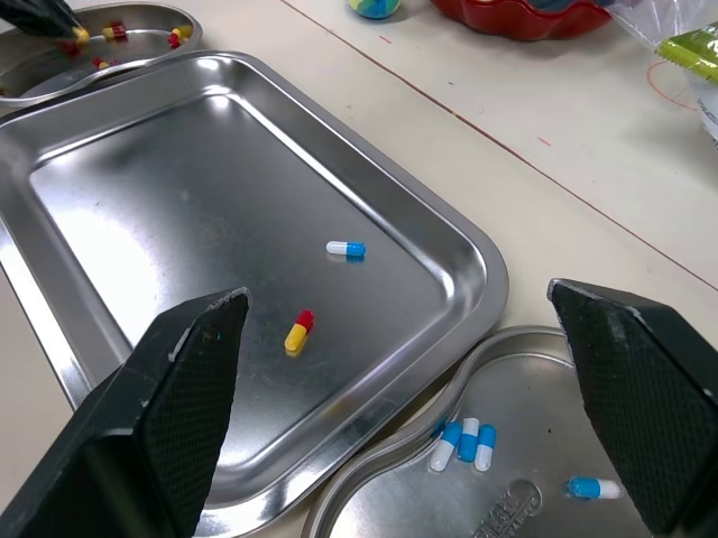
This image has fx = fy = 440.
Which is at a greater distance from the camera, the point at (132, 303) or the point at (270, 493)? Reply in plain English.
That's the point at (132, 303).
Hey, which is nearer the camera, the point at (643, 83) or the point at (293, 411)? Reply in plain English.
The nearer one is the point at (293, 411).
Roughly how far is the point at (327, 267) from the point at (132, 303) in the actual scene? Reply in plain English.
I get 106 millimetres.
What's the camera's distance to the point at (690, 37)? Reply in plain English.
About 275 millimetres from the camera.
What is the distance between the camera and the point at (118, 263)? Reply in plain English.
Its depth is about 247 millimetres.
